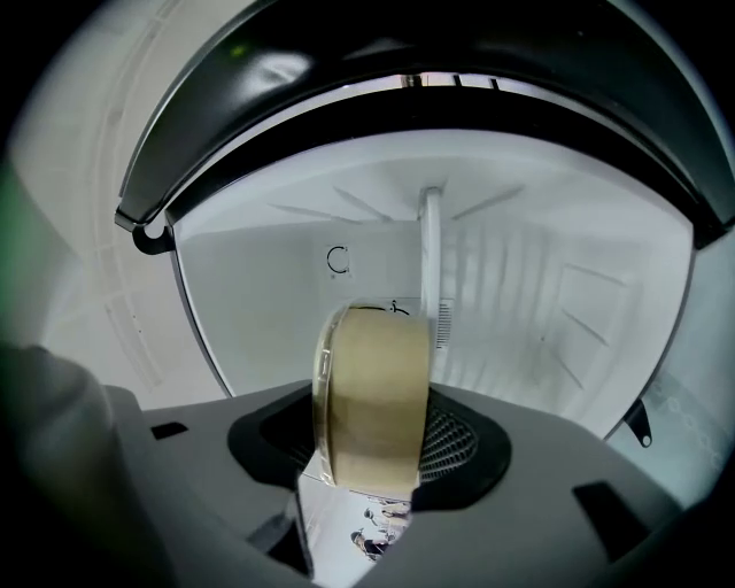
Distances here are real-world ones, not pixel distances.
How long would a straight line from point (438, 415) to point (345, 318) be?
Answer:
Approx. 2.6 inches
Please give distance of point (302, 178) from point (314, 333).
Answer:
Approx. 10.1 inches
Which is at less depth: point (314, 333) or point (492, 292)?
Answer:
Point (492, 292)
